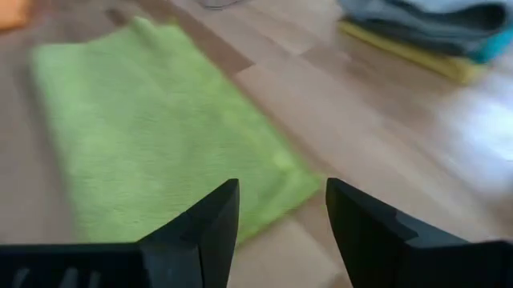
**Question:** Is it false that the green cloth at (161, 131) sits right of the photo's centre?
**Answer:** yes

**Question:** Would rotating the camera to the right push the yellow towel at (458, 68) further from the centre of view?
**Answer:** no

